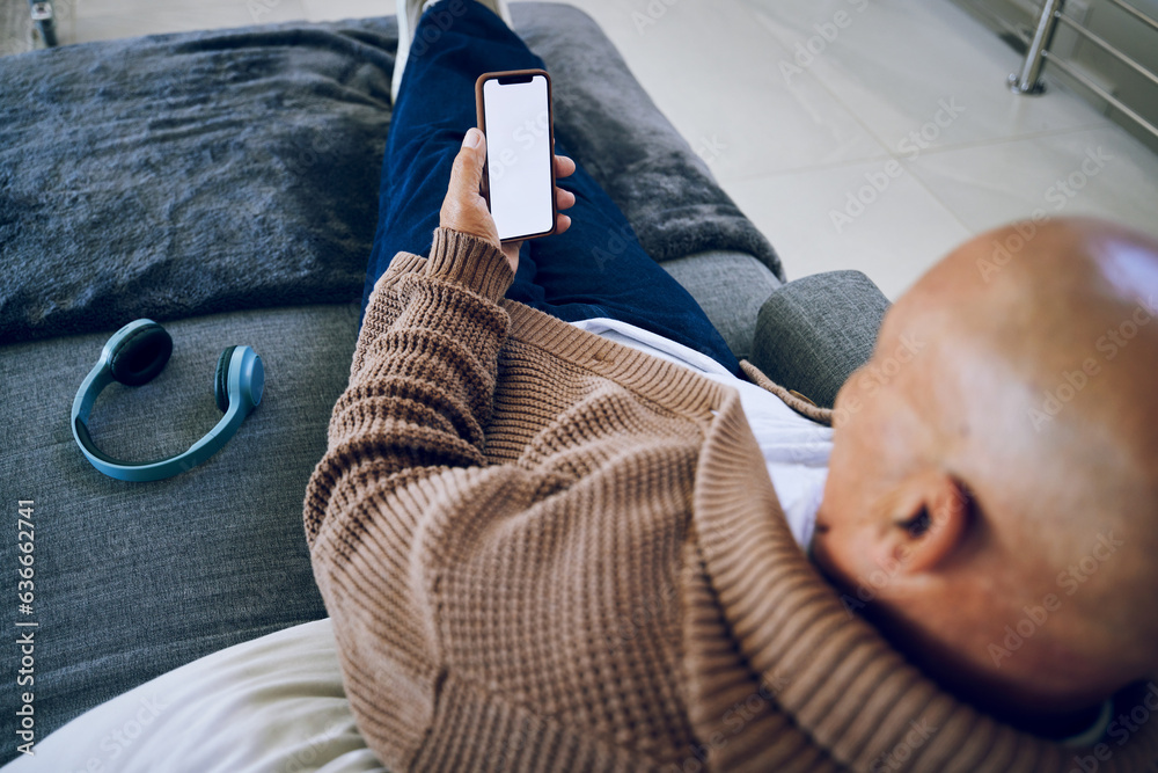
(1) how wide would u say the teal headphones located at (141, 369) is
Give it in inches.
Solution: 6.2 inches.
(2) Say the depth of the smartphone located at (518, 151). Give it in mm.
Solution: 878 millimeters.
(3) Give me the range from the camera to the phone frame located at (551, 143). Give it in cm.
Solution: 87.6 centimeters.
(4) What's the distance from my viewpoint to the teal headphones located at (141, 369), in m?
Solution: 0.837 meters.
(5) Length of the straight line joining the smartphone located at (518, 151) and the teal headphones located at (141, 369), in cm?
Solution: 36.6 centimeters.
